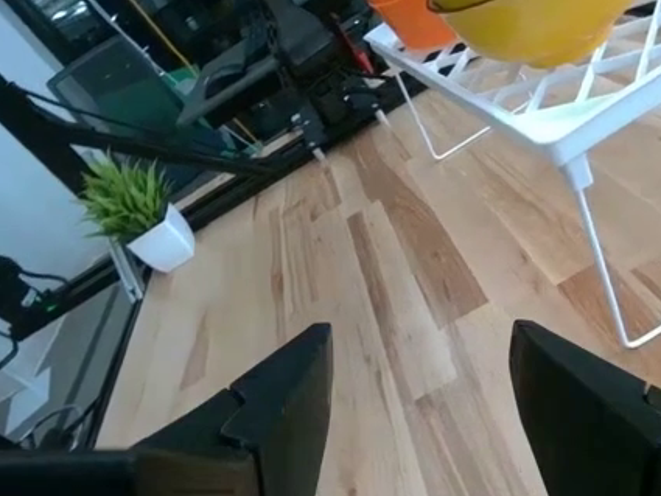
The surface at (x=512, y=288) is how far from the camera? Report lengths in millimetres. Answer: ~361 millimetres
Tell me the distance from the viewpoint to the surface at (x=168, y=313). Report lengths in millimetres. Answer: ~657 millimetres
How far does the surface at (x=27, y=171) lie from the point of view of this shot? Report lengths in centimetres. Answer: ~293.3 centimetres
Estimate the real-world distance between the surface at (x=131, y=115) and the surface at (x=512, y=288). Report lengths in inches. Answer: ~106.1 inches
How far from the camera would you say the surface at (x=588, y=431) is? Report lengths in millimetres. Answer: ~70 millimetres
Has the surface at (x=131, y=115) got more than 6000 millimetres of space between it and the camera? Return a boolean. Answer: false
